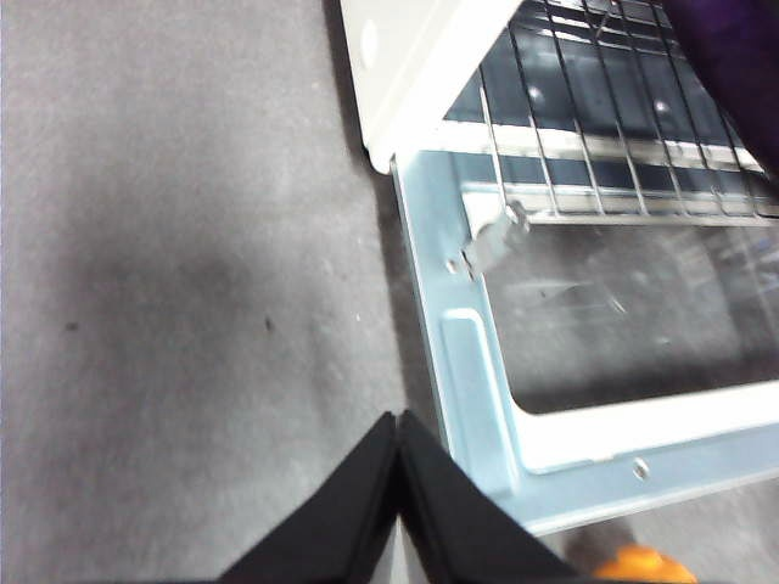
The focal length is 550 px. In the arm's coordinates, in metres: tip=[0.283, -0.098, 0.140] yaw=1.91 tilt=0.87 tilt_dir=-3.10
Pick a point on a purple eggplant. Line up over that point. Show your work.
Purple eggplant: pixel (728, 37)
Going straight down, the gripper lands at: (304, 491)
Error right in the picture ≈ 0.161 m
Error up in the picture ≈ 0.192 m
Picture right, in the arm's axes = (cos(yaw), sin(yaw)) = (cos(1.91), sin(1.91)) = (-0.333, 0.943)
Picture up, in the arm's axes = (-sin(yaw), cos(yaw)) = (-0.943, -0.333)
Move = error right · picture right + error up · picture up = 0.161 · (-0.333, 0.943) + 0.192 · (-0.943, -0.333) = (-0.235, 0.088) m
Target = tip + move = (0.283, -0.098) + (-0.235, 0.088) = (0.048, -0.010) m
Distance to move = √((-0.235)² + 0.088²) = 0.251 m
Lined up before moving (within 0.02 m)? 0.251 ≥ 0.02, so no
